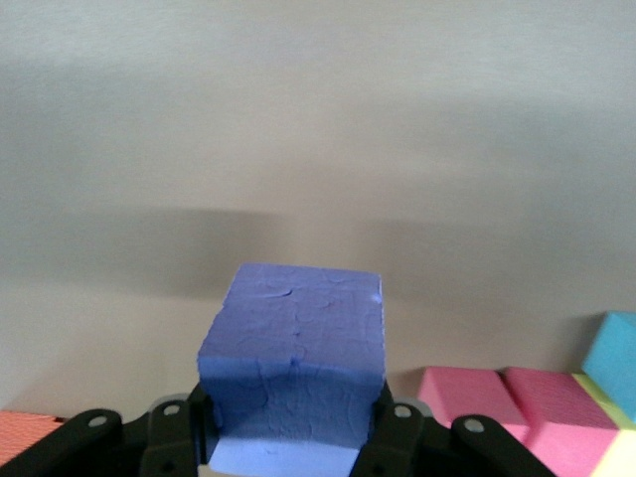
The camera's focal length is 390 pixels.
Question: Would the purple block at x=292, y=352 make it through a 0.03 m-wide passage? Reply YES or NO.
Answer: NO

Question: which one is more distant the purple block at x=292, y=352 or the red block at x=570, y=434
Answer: The red block

